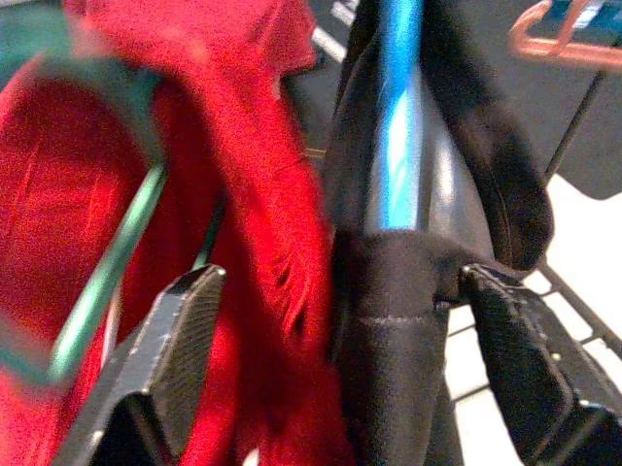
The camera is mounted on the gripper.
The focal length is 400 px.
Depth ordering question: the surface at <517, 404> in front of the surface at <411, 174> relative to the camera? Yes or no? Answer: yes
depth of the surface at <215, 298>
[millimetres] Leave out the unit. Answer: 102
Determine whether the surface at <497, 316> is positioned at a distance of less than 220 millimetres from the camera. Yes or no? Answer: yes
